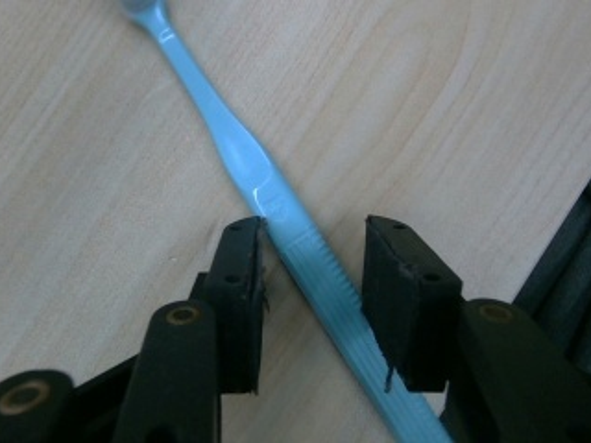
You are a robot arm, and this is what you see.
**Question:** In this image, is the point at column 484, row 213 over 5.4 cm away from the camera?
**Answer:** Yes.

**Question:** What's the camera's distance to the point at column 266, row 150?
**Answer:** ~11.1 cm.

**Question:** what is distance of the point at column 505, row 71 to the camera
**Answer:** ~11.3 cm.

**Question:** At what distance from the camera does the point at column 61, row 353 appear?
**Answer:** ~11.0 cm.

**Question:** Estimate the camera's range to the point at column 36, row 115.
**Answer:** ~11.0 cm.

**Question:** is the camera less than 6 cm away from the point at column 519, row 285
**Answer:** No.

**Question:** Give the depth of the point at column 529, row 202 relative to the camera.
**Answer:** ~11.3 cm.

